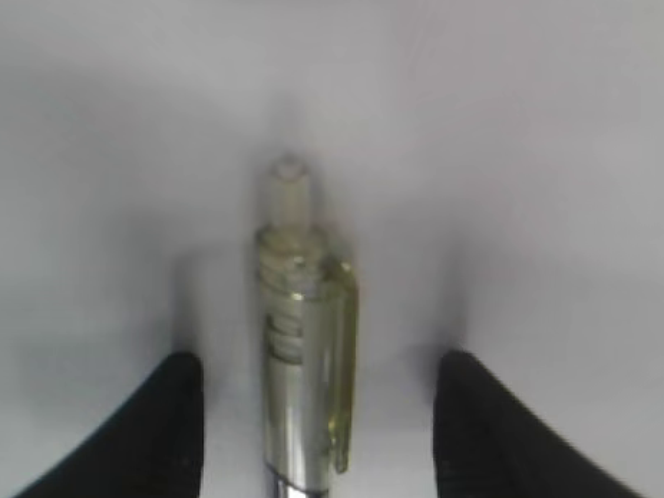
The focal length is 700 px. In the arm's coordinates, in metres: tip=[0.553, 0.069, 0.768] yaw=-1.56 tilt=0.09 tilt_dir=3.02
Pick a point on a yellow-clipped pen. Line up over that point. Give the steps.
Yellow-clipped pen: pixel (306, 329)
Spot straight below the gripper: (319, 405)
Gap right in the image ≈ -0.003 m
Gap up in the image ≈ 0.020 m
Image right, in the arm's axes = (cos(yaw), sin(yaw)) = (cos(-1.56), sin(-1.56)) = (0.011, -1.000)
Image up, in the arm's axes = (-sin(yaw), cos(yaw)) = (1.000, 0.011)
Move = gap right × image right + gap up × image up = -0.003 × (0.011, -1.000) + 0.020 × (1.000, 0.011) = (0.020, 0.003) m
Target = tip + move = (0.553, 0.069) + (0.020, 0.003) = (0.573, 0.072) m
Length of the move = √(0.020² + 0.003²) = 0.02022 m
Lined up before moving (within 0.02 m)? 0.02022 ≥ 0.02, so no
